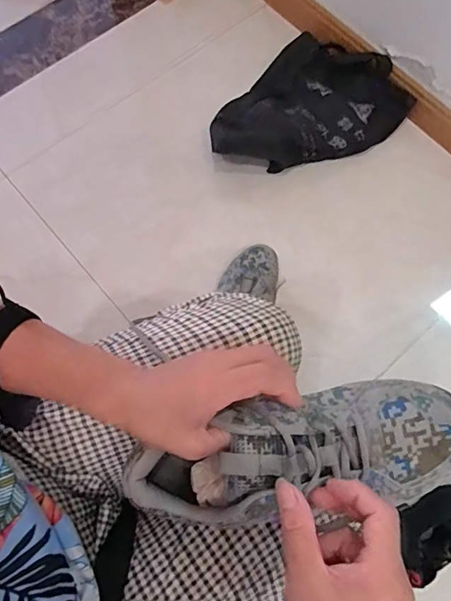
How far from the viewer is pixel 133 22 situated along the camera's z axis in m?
1.102

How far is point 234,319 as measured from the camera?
45.3 cm

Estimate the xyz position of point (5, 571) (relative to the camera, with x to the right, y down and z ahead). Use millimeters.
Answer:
(-153, 188, 311)

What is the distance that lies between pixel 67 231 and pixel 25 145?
22.7 centimetres

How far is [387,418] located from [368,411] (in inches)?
0.55

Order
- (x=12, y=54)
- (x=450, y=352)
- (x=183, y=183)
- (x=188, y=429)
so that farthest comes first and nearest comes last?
(x=12, y=54) → (x=183, y=183) → (x=450, y=352) → (x=188, y=429)

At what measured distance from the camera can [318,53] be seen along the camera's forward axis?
40.15 inches

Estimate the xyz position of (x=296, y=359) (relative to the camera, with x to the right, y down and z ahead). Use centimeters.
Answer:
(7.1, 6.0, 45.8)

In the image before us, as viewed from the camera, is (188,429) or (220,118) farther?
(220,118)

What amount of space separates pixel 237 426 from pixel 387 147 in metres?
0.823

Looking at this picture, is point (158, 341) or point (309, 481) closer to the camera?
point (309, 481)

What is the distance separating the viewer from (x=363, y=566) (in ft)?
0.875

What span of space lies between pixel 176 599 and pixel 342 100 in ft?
3.016

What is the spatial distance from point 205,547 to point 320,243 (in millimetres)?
638

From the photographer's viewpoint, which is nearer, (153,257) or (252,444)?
(252,444)

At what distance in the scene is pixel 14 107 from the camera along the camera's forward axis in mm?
1016

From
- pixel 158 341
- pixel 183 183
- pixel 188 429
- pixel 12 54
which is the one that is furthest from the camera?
pixel 12 54

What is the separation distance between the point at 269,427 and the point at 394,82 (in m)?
0.900

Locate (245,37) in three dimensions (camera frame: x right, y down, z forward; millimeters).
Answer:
(46, -606, 1054)

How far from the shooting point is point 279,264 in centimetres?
89.5

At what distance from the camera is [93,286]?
901 millimetres

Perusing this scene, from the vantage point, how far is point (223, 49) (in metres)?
1.046

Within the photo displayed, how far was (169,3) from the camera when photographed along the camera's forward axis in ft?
3.675
